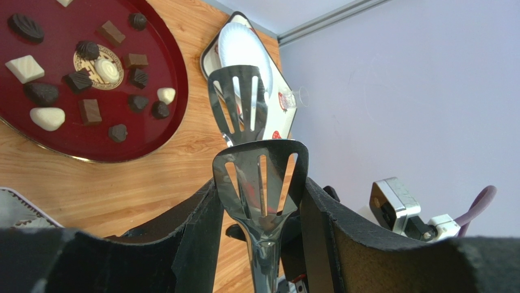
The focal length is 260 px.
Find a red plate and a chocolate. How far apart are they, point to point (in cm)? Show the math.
Red plate: at (71, 22), depth ≈ 37.7 cm
Chocolate: at (24, 25), depth ≈ 32.2 cm
Gap in the image plane ≈ 3.5 cm
Depth gap = 37.7 − 32.2 = 5.5 cm
Straight-line distance = √(gap in the image plane² + depth gap²) = √(3.5² + 5.5²) = 6.5 cm
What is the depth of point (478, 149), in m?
0.64
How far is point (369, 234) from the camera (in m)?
0.07
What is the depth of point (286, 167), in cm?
13.1
